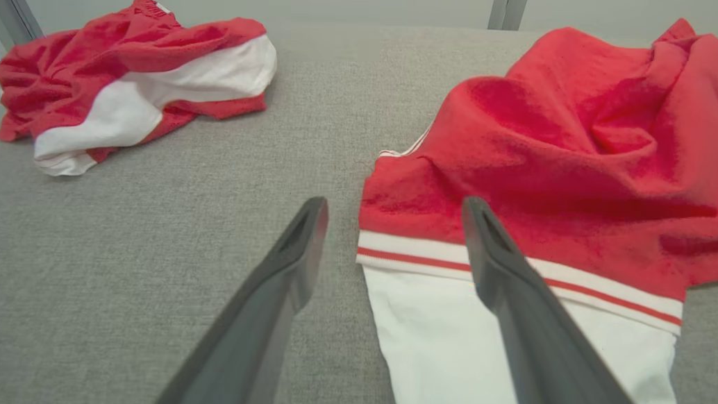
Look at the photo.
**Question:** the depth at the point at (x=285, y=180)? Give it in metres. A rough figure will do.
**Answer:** ~0.21 metres

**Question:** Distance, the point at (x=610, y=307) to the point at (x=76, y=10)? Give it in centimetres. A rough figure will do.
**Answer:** ~98 centimetres

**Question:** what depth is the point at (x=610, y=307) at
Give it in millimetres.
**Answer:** ~156 millimetres

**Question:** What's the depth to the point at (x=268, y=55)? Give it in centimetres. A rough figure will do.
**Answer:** ~26 centimetres

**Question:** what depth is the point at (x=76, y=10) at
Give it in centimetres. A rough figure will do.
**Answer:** ~68 centimetres

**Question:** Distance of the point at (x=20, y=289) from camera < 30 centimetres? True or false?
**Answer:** True

